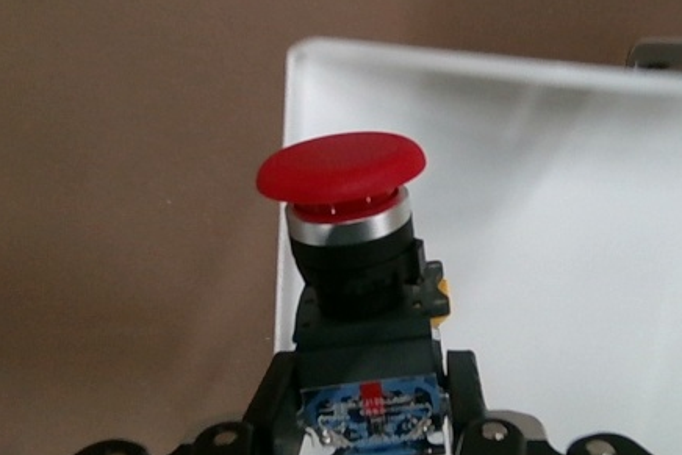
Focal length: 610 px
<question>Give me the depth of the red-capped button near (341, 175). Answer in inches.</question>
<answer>around 5.1 inches</answer>
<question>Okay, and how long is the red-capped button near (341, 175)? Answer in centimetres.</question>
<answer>around 3.7 centimetres</answer>
